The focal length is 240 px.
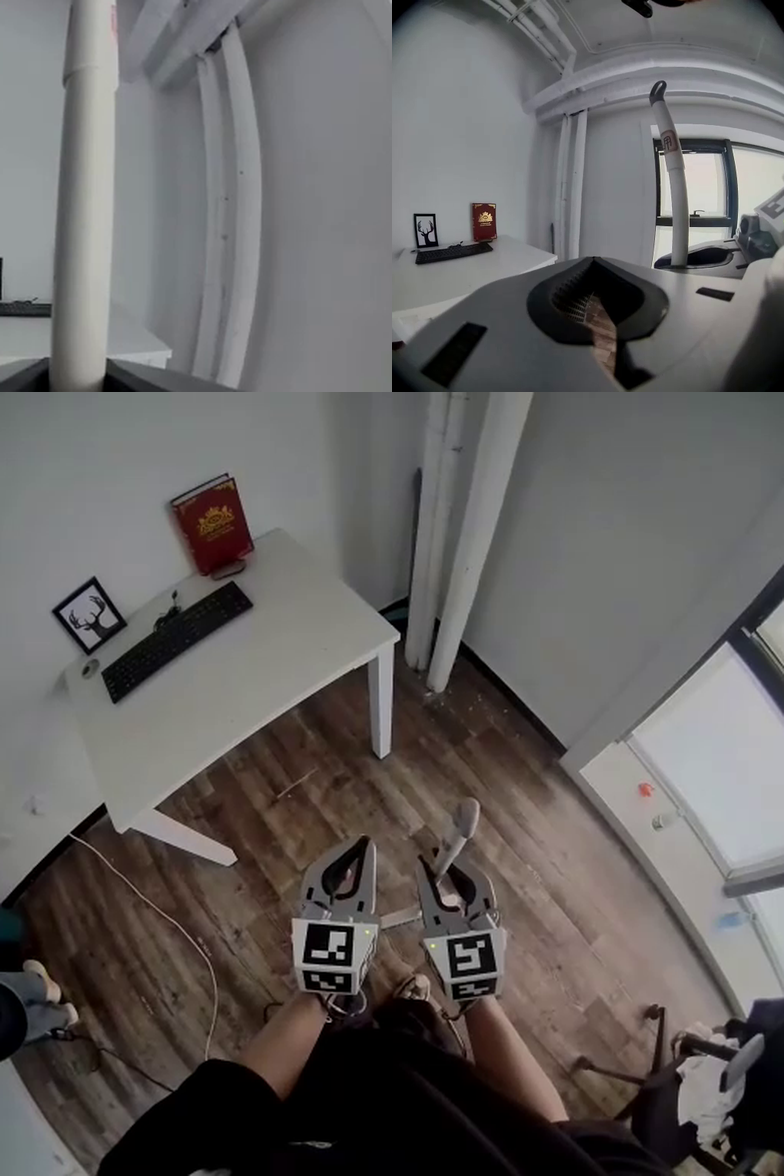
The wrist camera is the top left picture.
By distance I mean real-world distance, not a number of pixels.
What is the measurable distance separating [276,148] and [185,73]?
678mm

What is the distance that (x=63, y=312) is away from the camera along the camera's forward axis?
65 mm

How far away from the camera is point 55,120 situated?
1048mm

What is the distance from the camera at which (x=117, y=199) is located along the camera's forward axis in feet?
3.792

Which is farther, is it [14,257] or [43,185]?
[43,185]

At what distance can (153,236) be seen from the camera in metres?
1.232

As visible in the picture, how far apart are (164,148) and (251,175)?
1.932ft

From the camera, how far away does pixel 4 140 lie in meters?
0.881

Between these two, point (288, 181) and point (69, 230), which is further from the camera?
point (288, 181)

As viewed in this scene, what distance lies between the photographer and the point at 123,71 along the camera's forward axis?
1.273 meters

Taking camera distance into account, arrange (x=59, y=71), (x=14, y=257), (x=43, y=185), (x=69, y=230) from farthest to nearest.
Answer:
(x=59, y=71), (x=43, y=185), (x=14, y=257), (x=69, y=230)

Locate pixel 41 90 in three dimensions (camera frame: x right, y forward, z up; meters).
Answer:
(-0.723, 1.032, 0.591)

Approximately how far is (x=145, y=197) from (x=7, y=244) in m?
0.739

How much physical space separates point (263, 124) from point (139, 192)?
0.664 metres

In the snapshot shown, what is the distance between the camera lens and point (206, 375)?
890 mm

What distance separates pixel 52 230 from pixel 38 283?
269 millimetres

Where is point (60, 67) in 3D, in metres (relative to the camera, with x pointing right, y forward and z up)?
(-0.650, 1.115, 0.746)

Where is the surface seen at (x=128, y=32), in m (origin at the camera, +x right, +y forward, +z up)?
(-0.323, 1.386, 1.042)

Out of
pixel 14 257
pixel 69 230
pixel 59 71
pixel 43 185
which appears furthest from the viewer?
pixel 59 71

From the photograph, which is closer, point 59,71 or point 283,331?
point 283,331

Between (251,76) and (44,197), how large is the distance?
45.23 inches

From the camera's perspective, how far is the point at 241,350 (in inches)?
32.60

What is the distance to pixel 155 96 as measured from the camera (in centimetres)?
140.8
